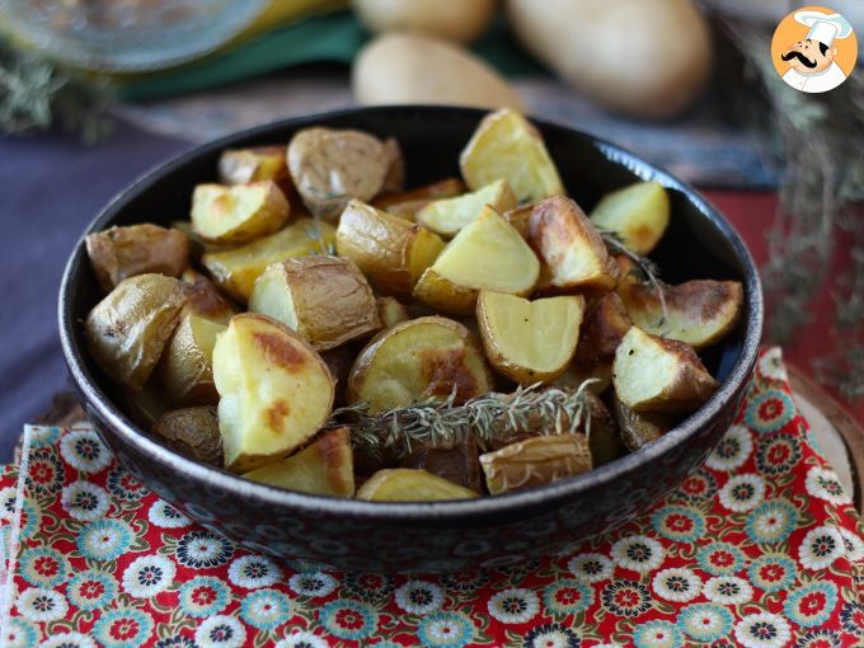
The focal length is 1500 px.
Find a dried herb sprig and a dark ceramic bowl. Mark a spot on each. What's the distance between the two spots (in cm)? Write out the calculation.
Dried herb sprig: at (469, 419), depth ≈ 47.6 cm
Dark ceramic bowl: at (431, 519), depth ≈ 43.6 cm
Difference in the image plane ≈ 2.9 cm
Depth difference = 47.6 - 43.6 = 4.0 cm
Total distance = √(difference in the image plane² + depth difference²) = √(2.9² + 4.0²) = 4.9 cm
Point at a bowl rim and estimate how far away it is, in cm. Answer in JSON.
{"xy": [408, 507], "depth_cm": 43.6}
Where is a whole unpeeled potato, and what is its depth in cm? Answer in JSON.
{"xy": [427, 74], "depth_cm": 77.6}
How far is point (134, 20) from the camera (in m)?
0.84
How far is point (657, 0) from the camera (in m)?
0.82
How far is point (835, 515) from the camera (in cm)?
50.7
